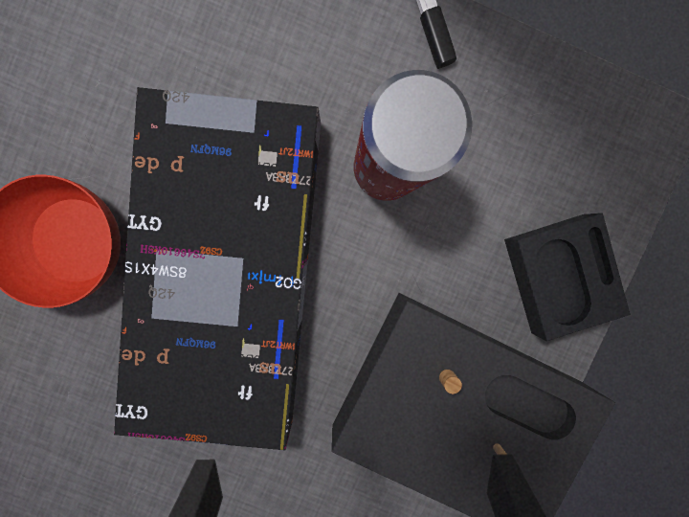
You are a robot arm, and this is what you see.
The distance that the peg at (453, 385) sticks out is 1.5 cm.
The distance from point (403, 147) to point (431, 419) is 20.3 cm.
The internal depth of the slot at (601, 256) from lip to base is 0.8 cm.
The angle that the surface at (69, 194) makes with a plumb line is 41°.
